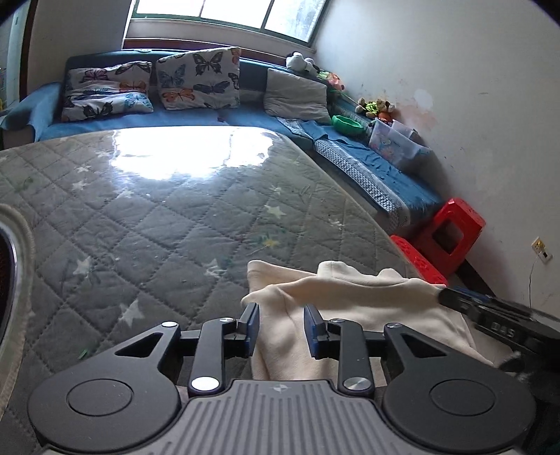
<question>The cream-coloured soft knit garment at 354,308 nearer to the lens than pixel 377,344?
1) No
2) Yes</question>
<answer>1)</answer>
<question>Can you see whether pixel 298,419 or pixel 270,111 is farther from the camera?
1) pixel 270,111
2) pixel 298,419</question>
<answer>1)</answer>
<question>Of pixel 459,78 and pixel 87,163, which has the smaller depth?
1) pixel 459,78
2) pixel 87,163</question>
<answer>2)</answer>
